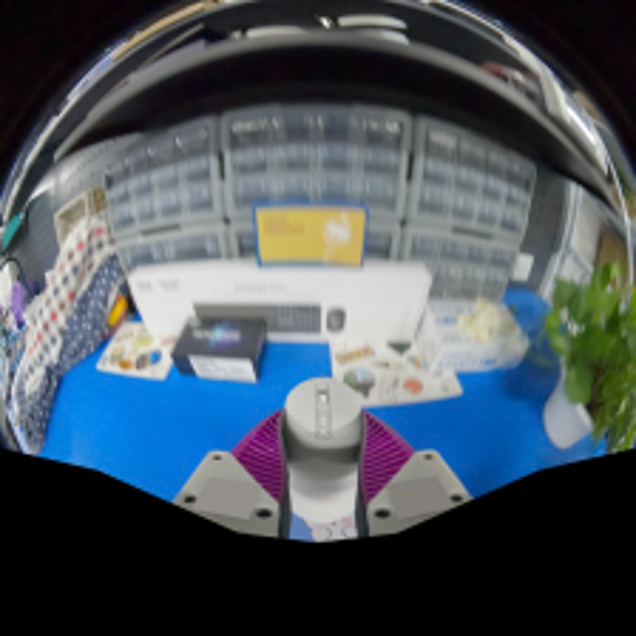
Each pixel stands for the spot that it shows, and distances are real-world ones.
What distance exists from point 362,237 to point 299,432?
0.878 ft

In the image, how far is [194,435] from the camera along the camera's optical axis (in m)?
0.283

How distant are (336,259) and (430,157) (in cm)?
22.4

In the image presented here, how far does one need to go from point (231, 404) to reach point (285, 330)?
15.4cm

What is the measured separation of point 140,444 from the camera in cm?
25.2

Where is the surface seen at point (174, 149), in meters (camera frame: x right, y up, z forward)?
(-0.235, 0.274, 0.278)

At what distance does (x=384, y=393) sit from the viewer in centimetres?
34.9

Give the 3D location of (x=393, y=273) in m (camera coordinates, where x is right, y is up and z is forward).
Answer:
(0.111, 0.064, 0.355)

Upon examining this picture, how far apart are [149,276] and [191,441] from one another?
28.2 centimetres

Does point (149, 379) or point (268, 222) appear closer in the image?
point (268, 222)

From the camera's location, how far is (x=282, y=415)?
136 mm

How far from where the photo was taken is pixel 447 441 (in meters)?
0.279

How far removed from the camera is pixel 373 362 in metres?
0.399

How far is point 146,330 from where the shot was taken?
44.5 centimetres

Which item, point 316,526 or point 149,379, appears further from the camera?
point 149,379

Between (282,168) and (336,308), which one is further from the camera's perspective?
(336,308)

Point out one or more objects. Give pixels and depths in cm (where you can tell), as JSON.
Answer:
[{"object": "long white box", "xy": [279, 299], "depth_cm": 38.2}, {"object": "white label", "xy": [222, 370], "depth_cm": 34.8}, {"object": "leafy green plant", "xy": [597, 356]}]

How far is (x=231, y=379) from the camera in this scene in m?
0.361
